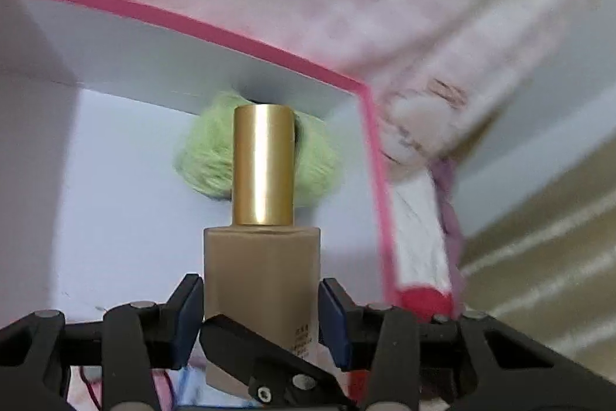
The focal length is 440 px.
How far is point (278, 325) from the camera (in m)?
0.147
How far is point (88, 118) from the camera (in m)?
0.314
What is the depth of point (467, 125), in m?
0.403
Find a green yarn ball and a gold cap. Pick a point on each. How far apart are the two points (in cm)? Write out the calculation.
Green yarn ball: pixel (205, 158), depth: about 29.5 cm
Gold cap: pixel (264, 128), depth: about 16.8 cm
Offset across the image: about 3.8 cm
Depth offset = 29.5 - 16.8 = 12.7 cm
Distance = sqrt(offset across the image^2 + depth offset^2) = sqrt(3.8^2 + 12.7^2) = 13.3 cm
